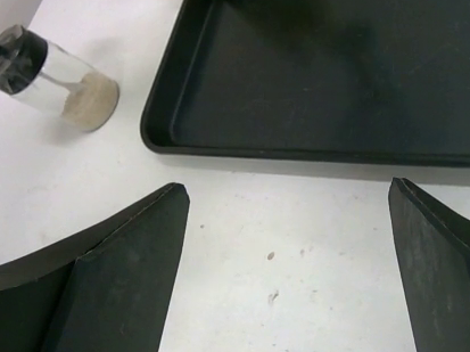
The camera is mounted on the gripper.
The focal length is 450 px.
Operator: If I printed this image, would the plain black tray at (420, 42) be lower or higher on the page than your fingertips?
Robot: higher
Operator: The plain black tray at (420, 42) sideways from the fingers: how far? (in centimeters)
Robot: right: 9.2cm
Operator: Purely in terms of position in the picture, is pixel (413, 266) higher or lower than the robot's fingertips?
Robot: lower
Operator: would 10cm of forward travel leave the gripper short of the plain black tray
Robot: yes
